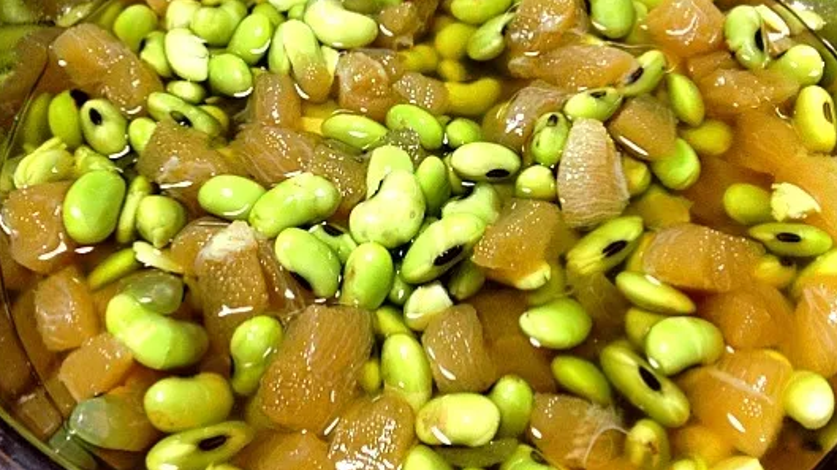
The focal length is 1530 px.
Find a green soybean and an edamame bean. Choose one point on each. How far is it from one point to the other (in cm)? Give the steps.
Green soybean: at (196, 450), depth: about 22.4 cm
Edamame bean: at (154, 334), depth: about 23.2 cm
Gap in the image plane: about 1.8 cm
Depth gap = 23.2 - 22.4 = 0.8 cm
Total distance = sqrt(gap in the image plane^2 + depth gap^2) = sqrt(1.8^2 + 0.8^2) = 2.0 cm
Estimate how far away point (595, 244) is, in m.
0.248
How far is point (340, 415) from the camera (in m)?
0.232
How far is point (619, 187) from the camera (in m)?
0.256
